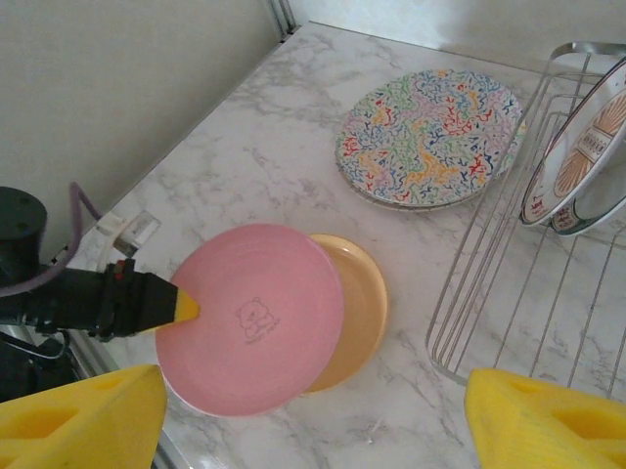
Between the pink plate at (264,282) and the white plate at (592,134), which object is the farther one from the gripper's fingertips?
white plate

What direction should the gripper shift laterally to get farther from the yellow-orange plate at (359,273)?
left

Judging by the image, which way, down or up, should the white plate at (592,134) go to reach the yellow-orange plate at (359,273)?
down

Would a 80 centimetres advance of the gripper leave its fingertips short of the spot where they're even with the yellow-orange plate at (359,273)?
No.

